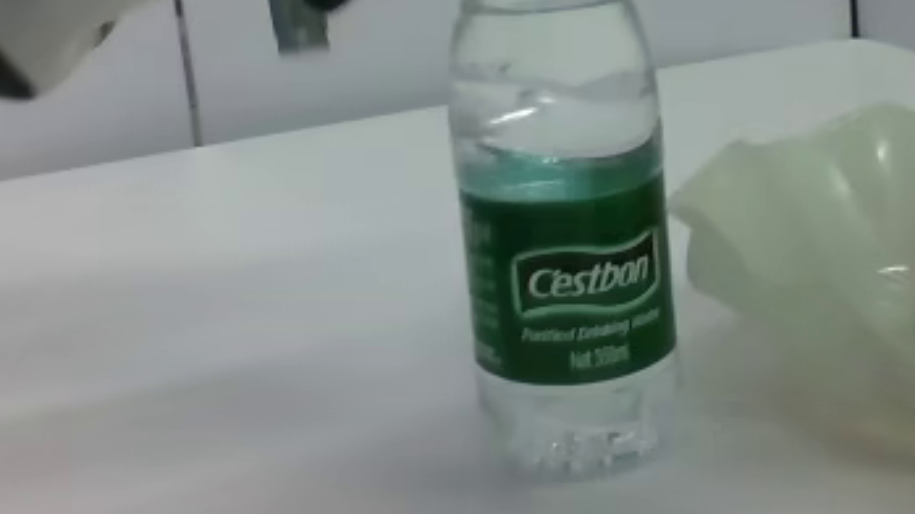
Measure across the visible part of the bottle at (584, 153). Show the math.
Physical size ≈ 5.6 cm
Opposite edges: (458, 166), (658, 146)
Size in the image = √((658 - 458)² + (166 - 146)²) = 201 px
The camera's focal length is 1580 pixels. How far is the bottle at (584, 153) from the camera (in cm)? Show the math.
Distance = focal length · physical size / size in the image = 1580 · 5.6 / 201 = 44.0 cm
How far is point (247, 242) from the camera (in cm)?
68.2
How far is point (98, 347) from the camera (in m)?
0.576
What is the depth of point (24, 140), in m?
0.856
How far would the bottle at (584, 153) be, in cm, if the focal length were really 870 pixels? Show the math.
Distance = focal length · physical size / size in the image = 870 · 5.6 / 201 = 24.2 cm
